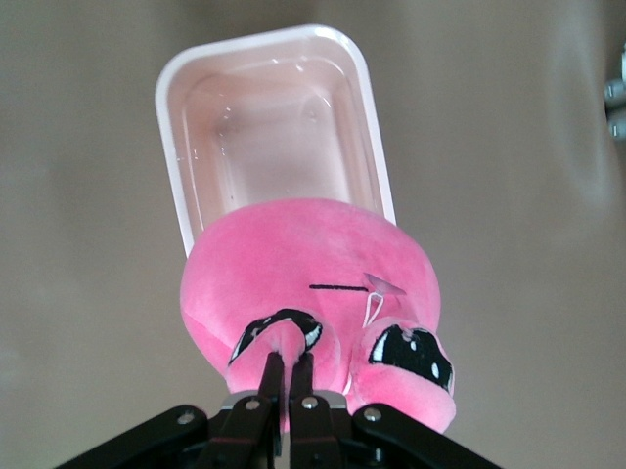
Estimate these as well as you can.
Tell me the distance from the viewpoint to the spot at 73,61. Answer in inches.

Roughly 21.1 in from the viewpoint.

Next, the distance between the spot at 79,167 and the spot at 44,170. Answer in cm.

My estimate is 5.2 cm.

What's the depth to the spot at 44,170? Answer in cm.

54.6 cm or so.

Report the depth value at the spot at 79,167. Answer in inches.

21.5 in from the camera.

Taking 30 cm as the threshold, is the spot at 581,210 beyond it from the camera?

Yes

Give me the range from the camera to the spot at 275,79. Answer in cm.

51.8 cm or so.

